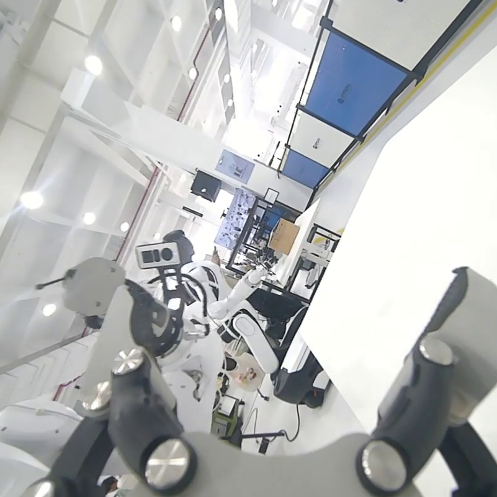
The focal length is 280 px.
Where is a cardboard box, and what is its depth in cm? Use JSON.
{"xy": [283, 237], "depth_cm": 195.8}
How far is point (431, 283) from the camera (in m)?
0.34
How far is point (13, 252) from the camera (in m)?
4.23
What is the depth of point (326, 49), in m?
2.61
